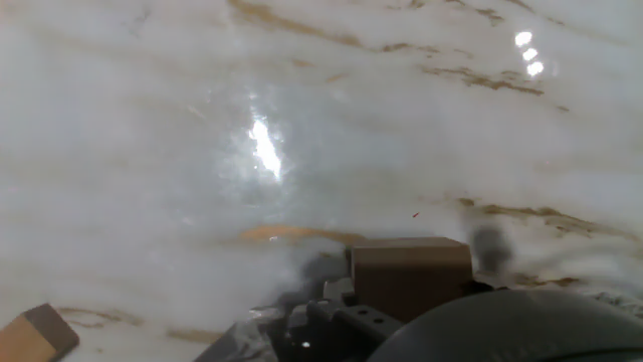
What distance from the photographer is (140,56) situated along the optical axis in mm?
296

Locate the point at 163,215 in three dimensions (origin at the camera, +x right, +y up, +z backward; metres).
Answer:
(-0.106, -0.020, -0.293)

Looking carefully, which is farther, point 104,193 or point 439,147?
point 439,147

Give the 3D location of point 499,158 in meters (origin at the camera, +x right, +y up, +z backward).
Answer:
(0.120, 0.018, -0.318)

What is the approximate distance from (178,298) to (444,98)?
0.22 metres

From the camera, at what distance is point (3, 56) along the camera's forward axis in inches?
11.31

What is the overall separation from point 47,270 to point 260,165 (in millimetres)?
147

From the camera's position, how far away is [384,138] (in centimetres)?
31.0

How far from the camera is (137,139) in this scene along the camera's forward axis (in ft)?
0.96

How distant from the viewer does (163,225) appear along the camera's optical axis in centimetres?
29.3

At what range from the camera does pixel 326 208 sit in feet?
1.00

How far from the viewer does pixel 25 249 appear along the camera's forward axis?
28.4 centimetres

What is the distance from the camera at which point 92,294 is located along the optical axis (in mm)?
287

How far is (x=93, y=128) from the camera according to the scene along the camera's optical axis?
291 mm

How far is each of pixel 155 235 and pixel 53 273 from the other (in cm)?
6.5

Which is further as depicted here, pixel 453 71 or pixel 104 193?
pixel 453 71

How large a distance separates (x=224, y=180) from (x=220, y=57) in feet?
0.27

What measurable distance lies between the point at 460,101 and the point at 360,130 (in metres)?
0.07

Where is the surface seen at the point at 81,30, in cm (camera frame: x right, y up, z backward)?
(-15.8, 9.8, -29.3)

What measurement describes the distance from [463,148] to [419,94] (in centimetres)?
4.9
